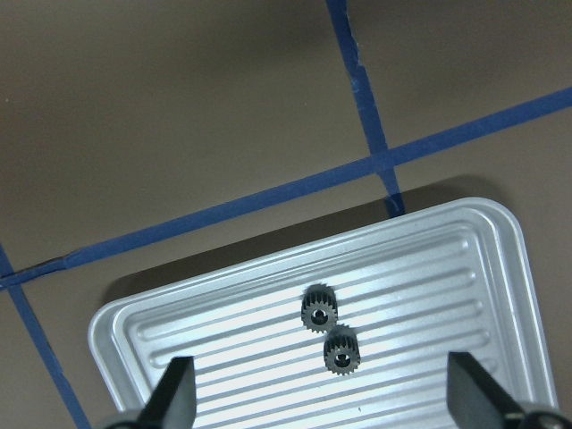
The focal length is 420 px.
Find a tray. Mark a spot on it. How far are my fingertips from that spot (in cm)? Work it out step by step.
Where the fingertips would meet: pixel (318, 364), depth ≈ 16.0 cm
Tray: pixel (501, 232), depth ≈ 23.0 cm
Ahead = object depth − fingertip depth = 23.0 − 16.0 = 7.0 cm
Right of the fingertips ≈ 10.7 cm
Down from the fingertips ≈ -4.8 cm
Total distance = √(ahead² + right² + down²) = √(7.0² + 10.7² + (-4.8)²) = 13.7 cm
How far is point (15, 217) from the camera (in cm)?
25.2
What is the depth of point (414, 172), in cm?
23.1
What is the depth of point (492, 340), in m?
0.248
